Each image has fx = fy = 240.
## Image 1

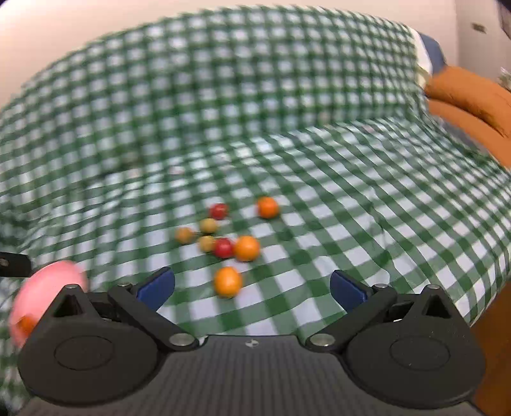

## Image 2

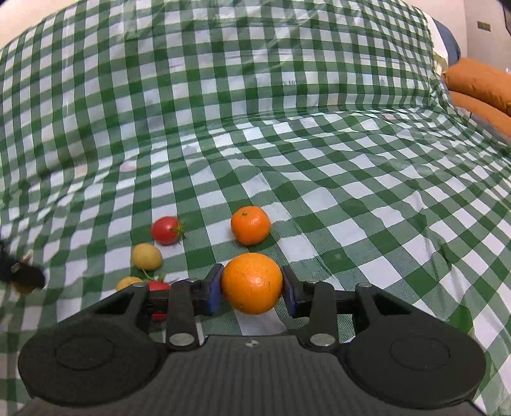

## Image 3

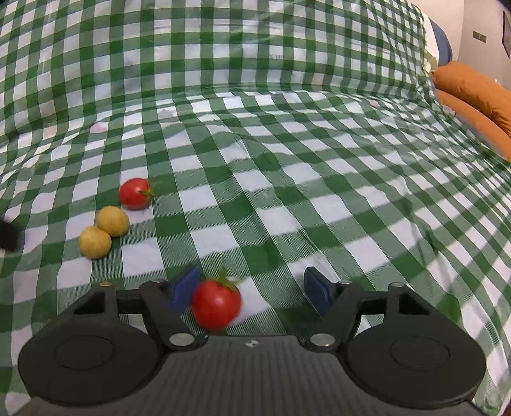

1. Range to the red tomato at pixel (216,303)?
Around 11.6 centimetres.
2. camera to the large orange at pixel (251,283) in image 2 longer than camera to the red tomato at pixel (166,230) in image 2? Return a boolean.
False
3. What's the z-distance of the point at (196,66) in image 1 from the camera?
Around 55.2 centimetres.
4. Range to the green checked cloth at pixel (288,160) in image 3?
Around 27.6 centimetres.
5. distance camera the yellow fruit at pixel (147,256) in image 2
Around 20.9 centimetres.
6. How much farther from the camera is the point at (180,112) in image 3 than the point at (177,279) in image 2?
16.2 centimetres.
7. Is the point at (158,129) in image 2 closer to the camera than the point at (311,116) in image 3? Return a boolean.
False
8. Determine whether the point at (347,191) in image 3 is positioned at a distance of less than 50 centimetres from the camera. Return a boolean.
True
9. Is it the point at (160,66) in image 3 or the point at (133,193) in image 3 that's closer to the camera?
The point at (133,193) in image 3.
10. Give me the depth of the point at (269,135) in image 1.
Around 69.5 centimetres.
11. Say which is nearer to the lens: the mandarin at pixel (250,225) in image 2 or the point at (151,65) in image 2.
The mandarin at pixel (250,225) in image 2.
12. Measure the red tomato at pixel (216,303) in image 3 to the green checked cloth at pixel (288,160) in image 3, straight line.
Around 20.3 centimetres.
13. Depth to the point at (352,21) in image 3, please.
Around 44.0 centimetres.
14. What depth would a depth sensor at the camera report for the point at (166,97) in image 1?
Around 56.1 centimetres.
